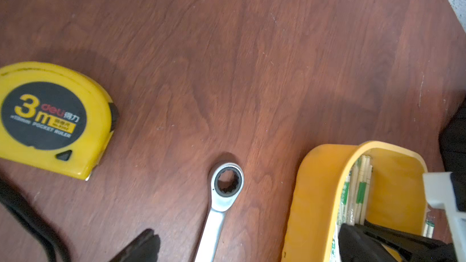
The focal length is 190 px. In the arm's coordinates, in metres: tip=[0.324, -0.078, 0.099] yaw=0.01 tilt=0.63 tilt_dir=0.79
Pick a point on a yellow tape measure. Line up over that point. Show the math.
Yellow tape measure: pixel (41, 117)
Spot straight below the gripper: (211, 182)
Offset right in the image ~ -0.095 m
Offset up in the image ~ 0.052 m
Image right, in the arm's axes = (cos(yaw), sin(yaw)) = (cos(0.01), sin(0.01)) = (1.000, 0.010)
Image up, in the arm's axes = (-sin(yaw), cos(yaw)) = (-0.010, 1.000)
Move = offset right * image right + offset up * image up = -0.095 * (1.000, 0.010) + 0.052 * (-0.010, 1.000) = (-0.096, 0.051) m
New position = tip + move = (0.324, -0.078) + (-0.096, 0.051) = (0.228, -0.027) m
Length of the move = sqrt((-0.096)**2 + 0.051**2) = 0.109 m
Lined up to begin with (within 0.02 m)? 0.109 >= 0.02, so no
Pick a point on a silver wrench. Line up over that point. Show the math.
Silver wrench: pixel (218, 205)
Spot straight below the gripper: (211, 182)
Offset right in the image ~ 0.007 m
Offset up in the image ~ -0.021 m
Image right, in the arm's axes = (cos(yaw), sin(yaw)) = (cos(0.01), sin(0.01)) = (1.000, 0.010)
Image up, in the arm's axes = (-sin(yaw), cos(yaw)) = (-0.010, 1.000)
Move = offset right * image right + offset up * image up = 0.007 * (1.000, 0.010) + (-0.021) * (-0.010, 1.000) = (0.007, -0.021) m
New position = tip + move = (0.324, -0.078) + (0.007, -0.021) = (0.331, -0.099) m
Length of the move = sqrt(0.007**2 + (-0.021)**2) = 0.022 m
Lined up to begin with (within 0.02 m)? 0.022 >= 0.02, so no
